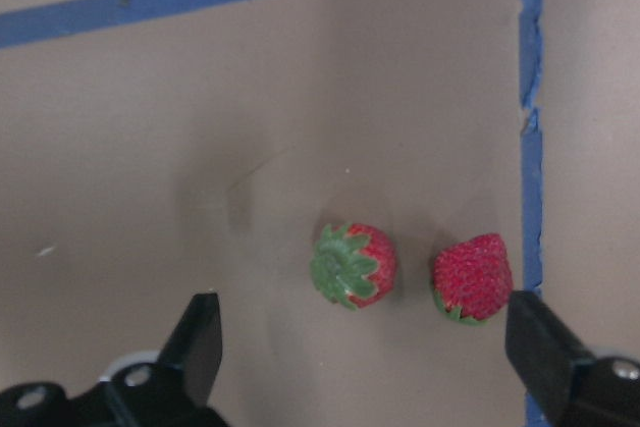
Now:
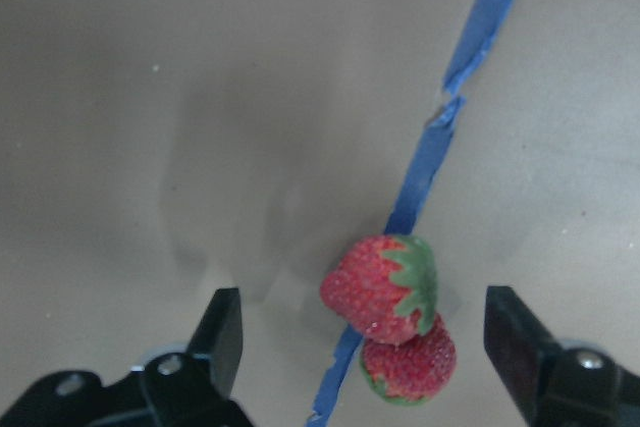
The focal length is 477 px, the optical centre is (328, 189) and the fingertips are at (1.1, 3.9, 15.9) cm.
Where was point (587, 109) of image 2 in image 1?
[627, 77]
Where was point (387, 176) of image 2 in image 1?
[509, 178]
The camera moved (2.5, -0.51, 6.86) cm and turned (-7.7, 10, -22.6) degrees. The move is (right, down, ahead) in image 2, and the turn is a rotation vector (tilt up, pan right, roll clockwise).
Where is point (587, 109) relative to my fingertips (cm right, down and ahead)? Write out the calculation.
Match in image 1: (627, 77)
Lens distortion: small
With the camera's turn undone = (627, 77) rotated by (7.7, -10, 22.6) degrees = (558, 124)
Disparity in x = 558 − 587 = -29 px
Pixels from centre = 558 − 328 = 230 px
Depth = (focal length × move right − pixels from centre × move ahead) / disparity = (477 × 2.5 − 230 × 6.86) / (-29) = (1192.5 − 1577.8) / (-29) = -385.3 / (-29) = 13.3 cm
Right of the camera = (x − centre x) × depth / focal length = (587 − 328) × 13.3 / 477 = 7.2 cm
Down from the camera = (y − centre y) × depth / focal length = (109 − 189) × 13.3 / 477 = -2.2 cm
Offset = (right, down, depth) − fingertips = (7.2, -2.2, 13.3) − (1.1, 3.9, 15.9) = (6.1, -6.1, -2.6) cm
Would closing now pinch that exact spot? no
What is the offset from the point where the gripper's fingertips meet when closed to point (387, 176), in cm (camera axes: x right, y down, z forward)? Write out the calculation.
Match in image 1: (509, 178)
Lens distortion: small
With the camera's turn undone = (509, 178) rotated by (7.7, -10, 22.6) degrees = (424, 169)
Disparity in x = 424 − 387 = 37 px
Pixels from centre = 424 − 328 = 96 px
Depth = (focal length × move right − pixels from centre × move ahead) / disparity = (477 × 2.5 − 96 × 6.86) / 37 = (1192.5 − 658.56) / 37 = 533.94 / 37 = 14.4 cm
Right of the camera = (x − centre x) × depth / focal length = (387 − 328) × 14.4 / 477 = 1.8 cm
Down from the camera = (y − centre y) × depth / focal length = (176 − 189) × 14.4 / 477 = -0.4 cm
Offset = (right, down, depth) − fingertips = (1.8, -0.4, 14.4) − (1.1, 3.9, 15.9) = (0.7, -4.3, -1.5) cm
Would closing now pinch that exact spot? no
